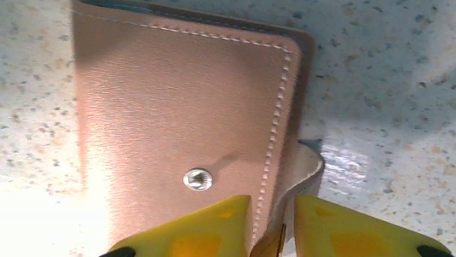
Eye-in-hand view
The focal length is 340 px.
So if the arm pushes the gripper 1 cm forward, do the fingertips end up past the card holder @ (192,96) or not? Return a boolean.
False
Which vertical direction in the frame gets the card holder @ (192,96) over to the round metal snap?
Down.
Left or right: which lateral move takes the gripper toward the round metal snap?
Left.
Quick one: is the gripper right or left of the card holder @ (192,96) in the frame?
Right.
